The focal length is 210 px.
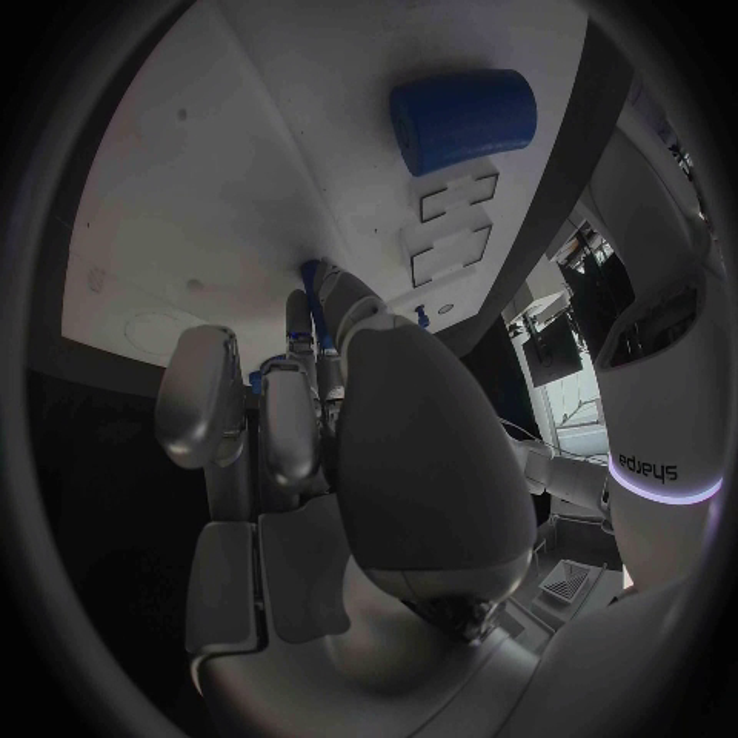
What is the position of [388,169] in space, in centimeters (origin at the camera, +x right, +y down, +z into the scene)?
(1.3, -8.7, 9.4)

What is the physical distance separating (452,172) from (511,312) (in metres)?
1.665

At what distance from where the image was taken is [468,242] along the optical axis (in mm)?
135

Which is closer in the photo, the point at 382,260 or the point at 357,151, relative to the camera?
the point at 357,151

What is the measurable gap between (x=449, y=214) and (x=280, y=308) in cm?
13.4

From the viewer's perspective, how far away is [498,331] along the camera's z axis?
116.1cm

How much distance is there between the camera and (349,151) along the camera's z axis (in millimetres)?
80

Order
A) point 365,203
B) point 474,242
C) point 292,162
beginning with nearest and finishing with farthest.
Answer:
point 292,162 < point 365,203 < point 474,242

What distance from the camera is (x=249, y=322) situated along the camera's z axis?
6.23 inches

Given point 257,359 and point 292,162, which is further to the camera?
point 257,359

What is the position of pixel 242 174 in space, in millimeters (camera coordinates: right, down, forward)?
(-49, -63, 62)

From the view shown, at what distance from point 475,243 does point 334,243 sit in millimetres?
109

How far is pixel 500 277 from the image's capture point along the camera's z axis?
0.827 ft

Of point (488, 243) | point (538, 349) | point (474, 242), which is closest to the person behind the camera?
point (474, 242)

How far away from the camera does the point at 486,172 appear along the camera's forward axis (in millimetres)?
95

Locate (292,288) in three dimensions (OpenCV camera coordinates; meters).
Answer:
(-0.048, -0.043, 0.133)

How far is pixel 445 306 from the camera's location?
0.262 m

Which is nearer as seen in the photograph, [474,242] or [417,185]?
[417,185]

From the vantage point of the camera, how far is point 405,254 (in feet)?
0.478

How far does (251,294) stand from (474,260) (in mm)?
177

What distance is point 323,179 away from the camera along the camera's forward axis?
0.089 metres

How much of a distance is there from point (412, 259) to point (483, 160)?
73 millimetres

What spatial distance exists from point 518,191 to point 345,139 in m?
0.146
